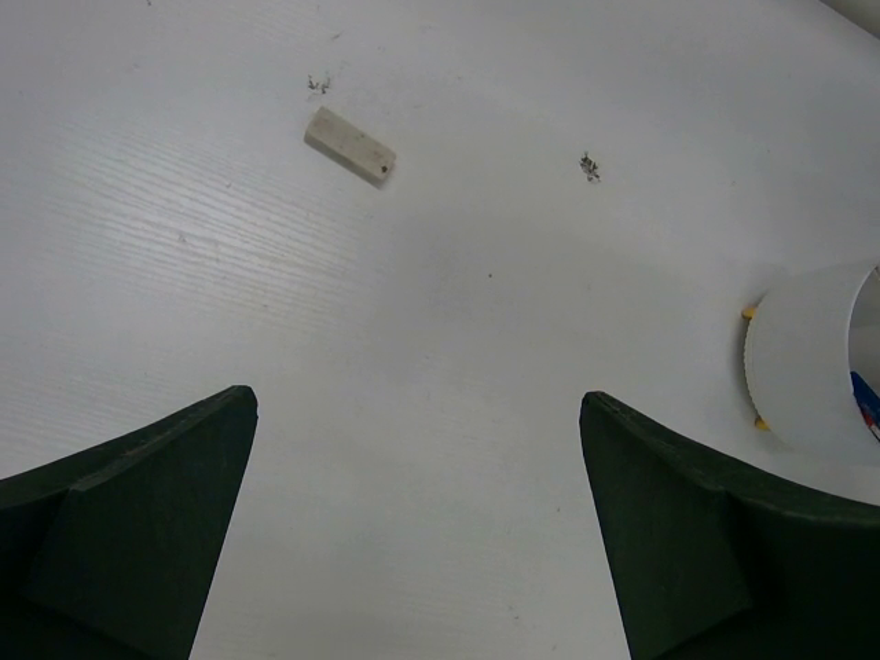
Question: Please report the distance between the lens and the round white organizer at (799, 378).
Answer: 0.362 meters.

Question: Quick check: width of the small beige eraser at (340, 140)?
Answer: 0.024 meters.

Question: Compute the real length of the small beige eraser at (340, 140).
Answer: 0.054 meters.

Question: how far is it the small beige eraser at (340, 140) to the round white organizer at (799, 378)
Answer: 0.341 meters.

